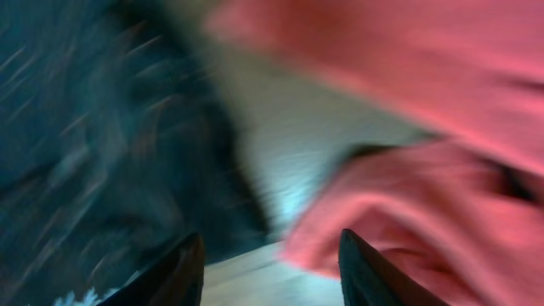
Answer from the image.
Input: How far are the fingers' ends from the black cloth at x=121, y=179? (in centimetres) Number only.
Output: 15.7
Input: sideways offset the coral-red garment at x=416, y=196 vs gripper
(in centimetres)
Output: right by 7.9
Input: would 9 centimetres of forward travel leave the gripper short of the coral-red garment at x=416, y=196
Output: no
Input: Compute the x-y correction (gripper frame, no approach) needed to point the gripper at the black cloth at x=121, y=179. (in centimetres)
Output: left by 11.1, down by 3.3
